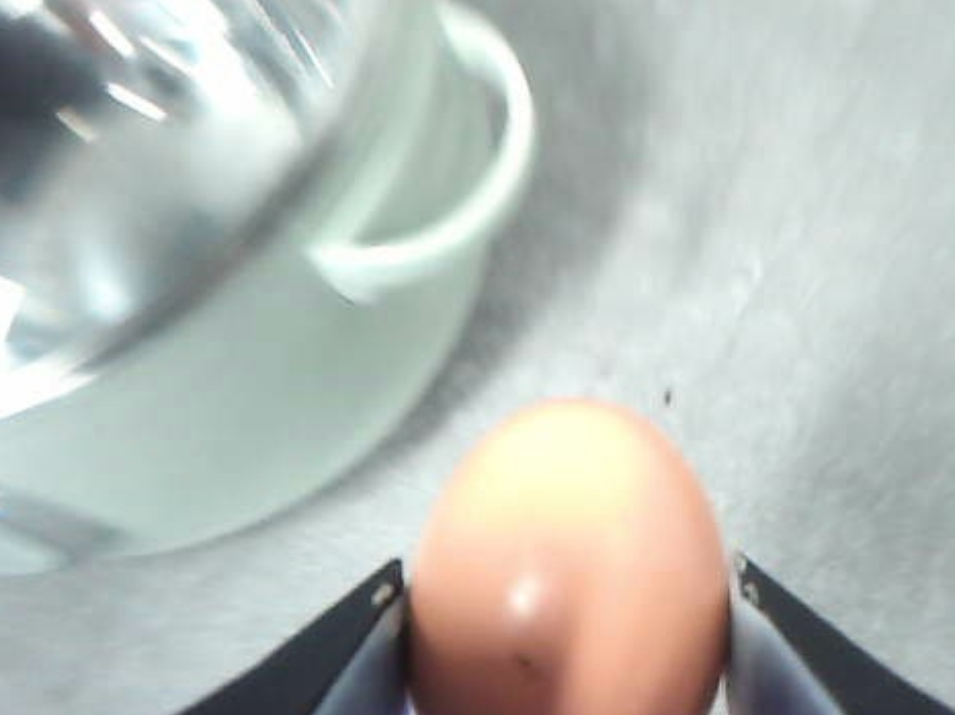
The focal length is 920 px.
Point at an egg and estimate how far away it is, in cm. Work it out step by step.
Location: (566, 572)
Edges: (411, 622), (728, 614)
Span in pixels = sqrt((728 - 411)**2 + (622 - 614)**2) = 317 px
True span ~ 3.9 cm
Depth = focal length * true span / span in pixels = 920 * 3.9 / 317 = 11.3 cm
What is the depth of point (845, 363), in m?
0.324
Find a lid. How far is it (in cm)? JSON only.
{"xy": [121, 80], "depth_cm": 33.8}
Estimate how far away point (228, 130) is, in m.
0.340
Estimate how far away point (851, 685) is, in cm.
9.3
